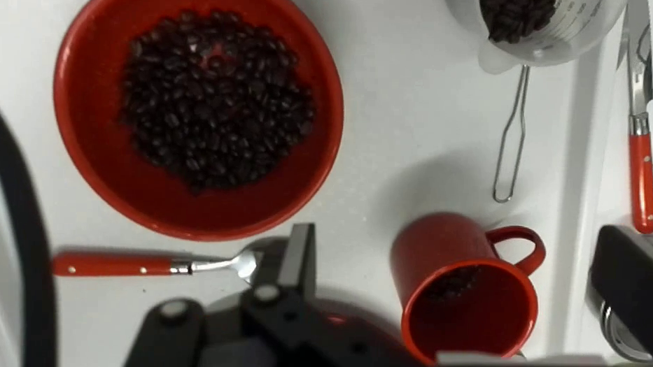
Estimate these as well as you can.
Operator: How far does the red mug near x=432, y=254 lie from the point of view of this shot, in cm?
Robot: 35 centimeters
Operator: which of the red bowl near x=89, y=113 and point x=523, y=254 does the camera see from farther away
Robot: point x=523, y=254
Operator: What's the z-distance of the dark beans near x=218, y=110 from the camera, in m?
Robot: 0.35 meters
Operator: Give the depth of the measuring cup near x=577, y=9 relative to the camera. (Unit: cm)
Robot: 34 centimeters
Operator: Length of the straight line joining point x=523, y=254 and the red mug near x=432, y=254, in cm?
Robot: 11 centimeters
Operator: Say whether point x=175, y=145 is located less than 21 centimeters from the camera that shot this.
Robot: no
